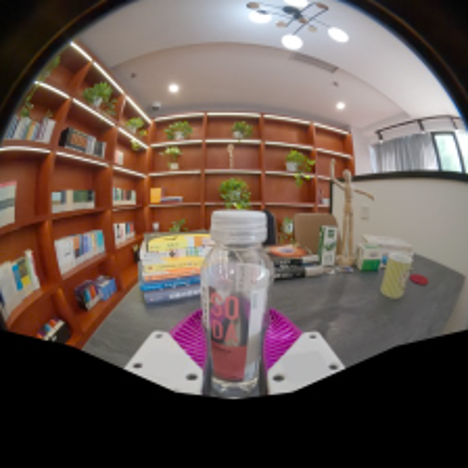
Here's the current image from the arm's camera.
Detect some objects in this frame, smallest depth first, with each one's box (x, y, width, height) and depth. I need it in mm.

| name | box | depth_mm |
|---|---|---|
| book | [144, 284, 57, 19] | 365 |
| book | [140, 276, 61, 16] | 389 |
| green and white box | [357, 242, 25, 30] | 461 |
| green and white box | [318, 226, 20, 39] | 533 |
| wooden mannequin figure | [330, 159, 44, 106] | 543 |
| green potted plant | [165, 121, 27, 19] | 2156 |
| green potted plant | [232, 121, 21, 19] | 2232 |
| green potted plant | [159, 146, 23, 23] | 2289 |
| green potted plant | [286, 150, 29, 36] | 2305 |
| green potted plant | [219, 178, 32, 31] | 2394 |
| green potted plant | [169, 219, 19, 13] | 2496 |

